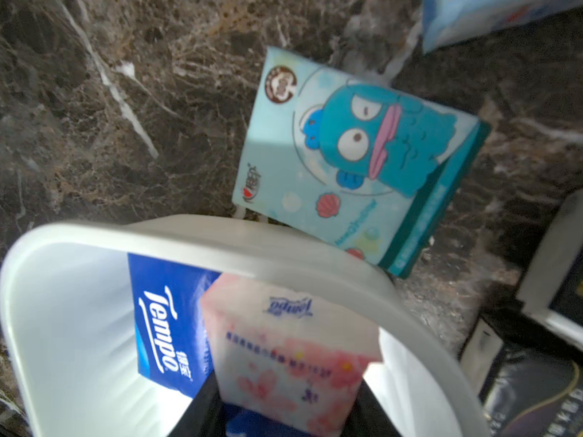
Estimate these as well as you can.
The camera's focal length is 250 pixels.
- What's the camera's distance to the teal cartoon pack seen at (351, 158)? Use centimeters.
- 8 cm or so.
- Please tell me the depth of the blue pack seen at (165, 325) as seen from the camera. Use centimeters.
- Roughly 11 cm.
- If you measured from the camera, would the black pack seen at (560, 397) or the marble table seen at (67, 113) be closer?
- Going with the black pack.
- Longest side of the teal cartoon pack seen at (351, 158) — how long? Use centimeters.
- Around 7 cm long.
